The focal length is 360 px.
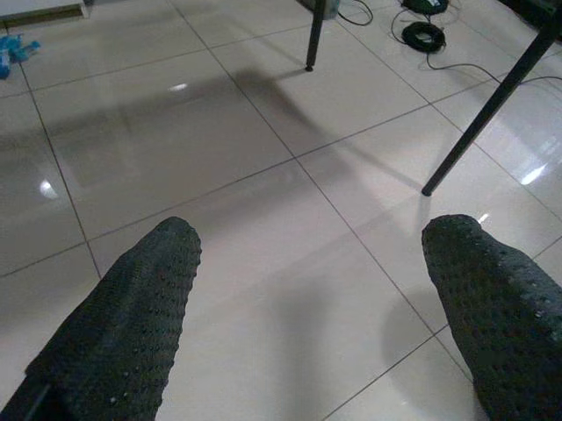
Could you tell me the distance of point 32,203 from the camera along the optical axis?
0.834 meters

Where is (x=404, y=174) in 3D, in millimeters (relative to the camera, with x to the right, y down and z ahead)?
(341, -103, 992)

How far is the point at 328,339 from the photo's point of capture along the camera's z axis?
0.743 m

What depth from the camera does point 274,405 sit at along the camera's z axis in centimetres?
66.7

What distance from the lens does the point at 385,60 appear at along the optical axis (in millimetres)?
1258

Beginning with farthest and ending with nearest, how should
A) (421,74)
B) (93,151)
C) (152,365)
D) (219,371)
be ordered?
(421,74) → (93,151) → (219,371) → (152,365)

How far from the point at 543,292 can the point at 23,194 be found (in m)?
1.024

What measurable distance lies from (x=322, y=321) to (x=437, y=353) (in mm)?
251

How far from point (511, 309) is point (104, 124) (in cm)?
107.9

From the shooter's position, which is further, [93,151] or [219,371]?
[93,151]

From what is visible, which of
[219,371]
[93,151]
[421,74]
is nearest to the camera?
[219,371]

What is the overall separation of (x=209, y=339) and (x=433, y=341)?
474 mm

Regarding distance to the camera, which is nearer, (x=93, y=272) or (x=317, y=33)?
(x=93, y=272)

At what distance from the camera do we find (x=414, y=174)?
0.996m

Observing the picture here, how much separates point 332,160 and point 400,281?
0.372 m

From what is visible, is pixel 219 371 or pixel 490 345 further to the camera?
pixel 219 371

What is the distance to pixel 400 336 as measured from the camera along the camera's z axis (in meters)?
0.761

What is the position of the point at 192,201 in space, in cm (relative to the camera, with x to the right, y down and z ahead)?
(-21.9, -2.4, 87.6)

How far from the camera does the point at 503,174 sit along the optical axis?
1025 mm

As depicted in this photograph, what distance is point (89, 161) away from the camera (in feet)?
2.969

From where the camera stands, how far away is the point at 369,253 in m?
0.856

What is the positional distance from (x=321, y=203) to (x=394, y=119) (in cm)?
41.0

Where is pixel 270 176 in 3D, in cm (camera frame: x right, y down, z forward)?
(-3.0, -9.0, 93.9)
